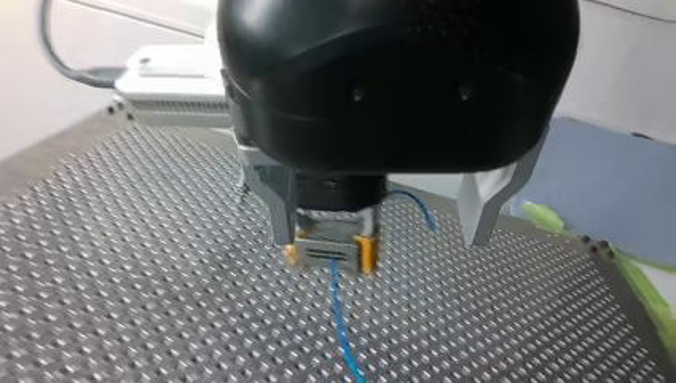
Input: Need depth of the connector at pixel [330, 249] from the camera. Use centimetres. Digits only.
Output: 34.0
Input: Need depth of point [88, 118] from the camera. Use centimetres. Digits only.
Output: 70.0
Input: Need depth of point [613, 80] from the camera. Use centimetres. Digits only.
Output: 121.5
